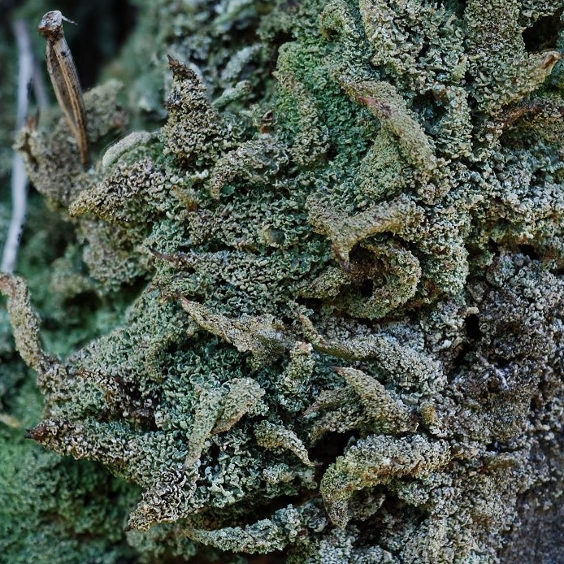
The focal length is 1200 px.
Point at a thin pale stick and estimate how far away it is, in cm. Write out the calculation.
Pixel: (17, 160)
Opposite edges: (10, 272), (24, 25)
Apparent size = √((24 - 10)² + (272 - 25)²) = 247 px
Actual size ≈ 1.8 cm
Depth = focal length × actual size / apparent size = 1200 × 1.8 / 247 = 8.7 cm
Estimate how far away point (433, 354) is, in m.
0.071
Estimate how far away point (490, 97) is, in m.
0.070
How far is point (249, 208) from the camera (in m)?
0.073
